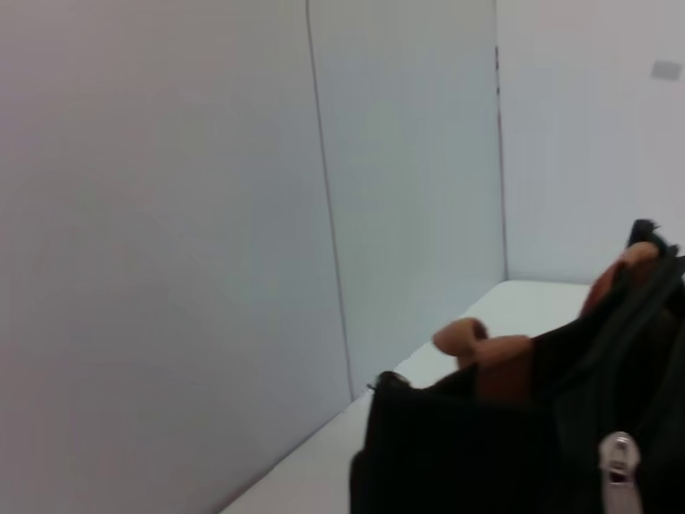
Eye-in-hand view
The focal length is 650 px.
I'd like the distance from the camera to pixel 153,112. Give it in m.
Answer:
0.423
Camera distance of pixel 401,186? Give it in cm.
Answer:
69.9
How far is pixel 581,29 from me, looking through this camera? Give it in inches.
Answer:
31.1
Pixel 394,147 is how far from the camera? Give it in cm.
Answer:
67.9
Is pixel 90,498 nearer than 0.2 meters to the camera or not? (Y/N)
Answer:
N.
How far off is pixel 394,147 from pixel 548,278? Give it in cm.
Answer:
35.4
